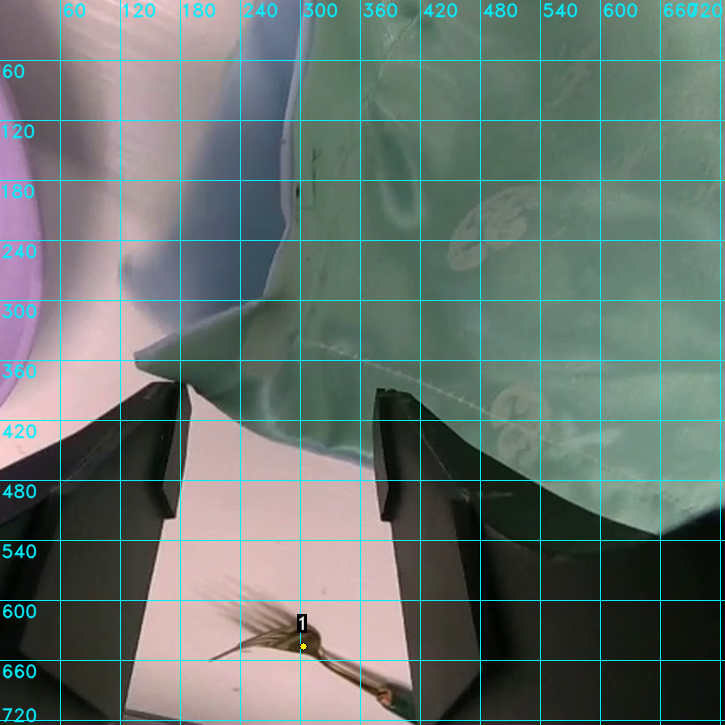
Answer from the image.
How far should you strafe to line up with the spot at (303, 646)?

Right by 0.006 m.

